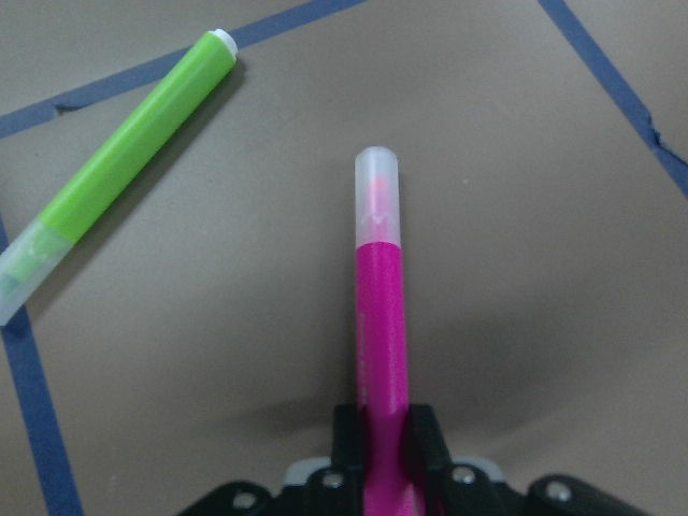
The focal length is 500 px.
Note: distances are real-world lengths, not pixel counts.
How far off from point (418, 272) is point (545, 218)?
5.1cm

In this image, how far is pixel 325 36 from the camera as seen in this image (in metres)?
0.208

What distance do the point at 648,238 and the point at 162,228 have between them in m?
0.175

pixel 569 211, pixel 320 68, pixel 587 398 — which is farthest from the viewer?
pixel 320 68

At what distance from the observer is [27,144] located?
0.195m

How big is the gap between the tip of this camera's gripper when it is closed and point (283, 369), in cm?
3.9

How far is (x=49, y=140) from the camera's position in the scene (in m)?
0.195

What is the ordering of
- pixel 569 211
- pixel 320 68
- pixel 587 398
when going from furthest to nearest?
1. pixel 320 68
2. pixel 569 211
3. pixel 587 398

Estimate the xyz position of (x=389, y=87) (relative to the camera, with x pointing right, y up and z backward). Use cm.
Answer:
(1.7, 6.8, -20.0)

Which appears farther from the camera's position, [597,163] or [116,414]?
[597,163]

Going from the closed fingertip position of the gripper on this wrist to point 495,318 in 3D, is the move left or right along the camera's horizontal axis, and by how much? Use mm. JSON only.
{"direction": "right", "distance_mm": 39}

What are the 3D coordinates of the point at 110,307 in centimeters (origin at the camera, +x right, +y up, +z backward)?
(-8.2, -1.7, -17.3)

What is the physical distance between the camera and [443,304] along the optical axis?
0.172m

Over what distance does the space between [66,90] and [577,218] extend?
0.674 feet

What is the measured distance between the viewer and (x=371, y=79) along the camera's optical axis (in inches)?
7.92

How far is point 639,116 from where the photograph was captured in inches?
7.61

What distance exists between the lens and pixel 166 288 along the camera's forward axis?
175 millimetres

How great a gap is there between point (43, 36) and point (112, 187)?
0.090m

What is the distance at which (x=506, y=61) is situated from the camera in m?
0.202

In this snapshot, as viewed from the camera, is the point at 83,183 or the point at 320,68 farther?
the point at 320,68

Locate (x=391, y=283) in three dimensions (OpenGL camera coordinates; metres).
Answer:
(0.015, -0.008, -0.159)

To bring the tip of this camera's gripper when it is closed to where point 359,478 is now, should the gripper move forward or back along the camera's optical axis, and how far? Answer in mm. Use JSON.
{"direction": "back", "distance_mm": 44}

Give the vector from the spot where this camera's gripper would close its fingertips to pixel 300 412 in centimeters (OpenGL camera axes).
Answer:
(-2.7, 0.8, -0.1)

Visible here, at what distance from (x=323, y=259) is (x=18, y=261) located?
10.1 cm

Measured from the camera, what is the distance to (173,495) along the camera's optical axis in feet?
0.507

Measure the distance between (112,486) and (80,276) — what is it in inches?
2.81

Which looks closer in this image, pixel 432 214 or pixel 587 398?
pixel 587 398
